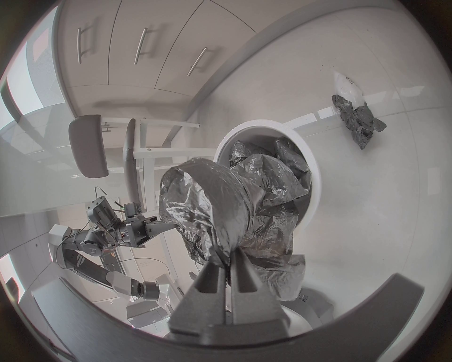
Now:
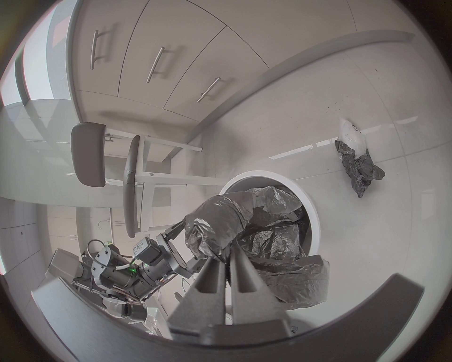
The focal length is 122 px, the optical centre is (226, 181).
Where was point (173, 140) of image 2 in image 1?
[169, 119]
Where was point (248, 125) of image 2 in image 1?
[243, 93]
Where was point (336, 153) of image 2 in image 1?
[333, 110]
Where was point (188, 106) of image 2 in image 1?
[180, 82]
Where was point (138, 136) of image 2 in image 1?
[133, 119]
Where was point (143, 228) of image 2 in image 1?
[149, 208]
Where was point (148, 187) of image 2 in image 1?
[147, 162]
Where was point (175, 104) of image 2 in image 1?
[166, 82]
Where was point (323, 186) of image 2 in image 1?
[323, 144]
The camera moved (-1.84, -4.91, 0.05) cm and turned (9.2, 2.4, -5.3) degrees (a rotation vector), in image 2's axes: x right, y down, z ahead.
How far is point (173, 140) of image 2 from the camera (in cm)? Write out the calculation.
Same point in image 1: (169, 119)
Lens distortion: too large to triangulate
Depth by eye ≈ 81.8 cm
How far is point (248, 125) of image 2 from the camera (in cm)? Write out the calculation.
Same point in image 1: (243, 93)
Lens distortion: too large to triangulate
Depth by eye ≈ 54.4 cm
